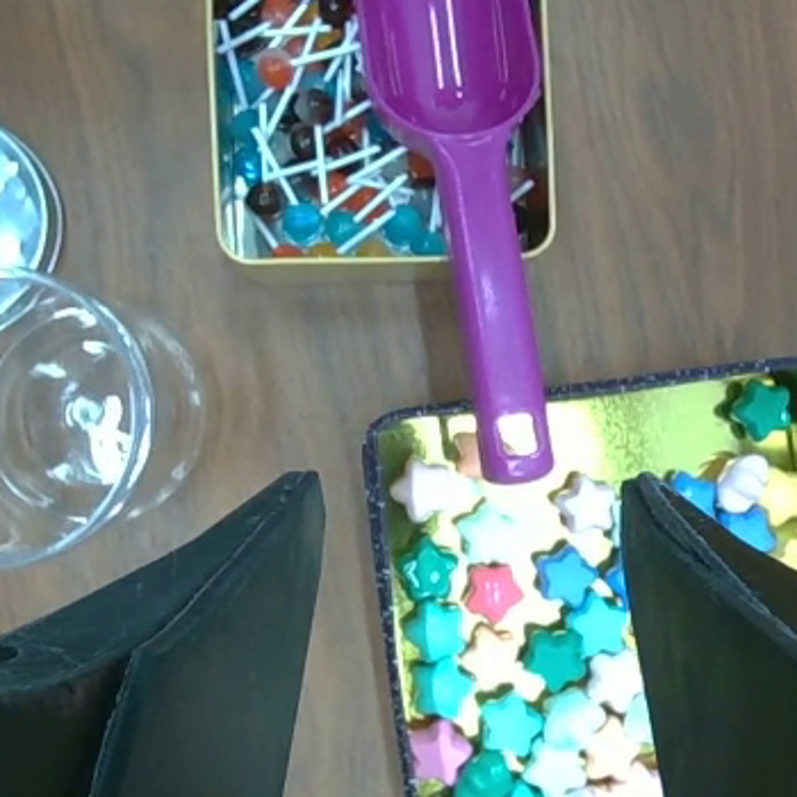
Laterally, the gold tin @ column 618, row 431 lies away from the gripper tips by two inches to the right.
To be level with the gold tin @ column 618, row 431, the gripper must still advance five inches.
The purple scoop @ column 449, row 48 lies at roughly twelve inches from the camera.
